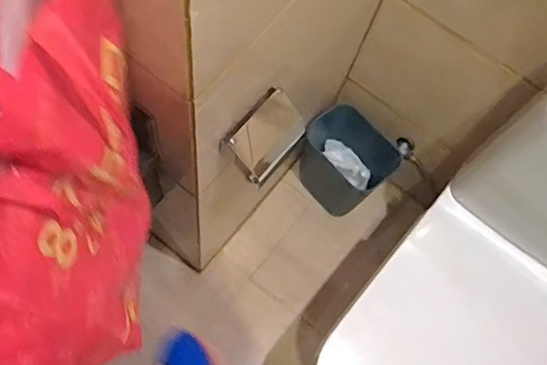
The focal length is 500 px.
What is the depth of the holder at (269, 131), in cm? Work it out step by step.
Opposite edges: (294, 106), (237, 166)
Actual span ≈ 12.9 cm
Span in the image = √((294 − 237)² + (166 − 106)²) = 83 px
Distance = focal length × actual span ÷ span in the image = 500 × 12.9 ÷ 83 = 77.7 cm
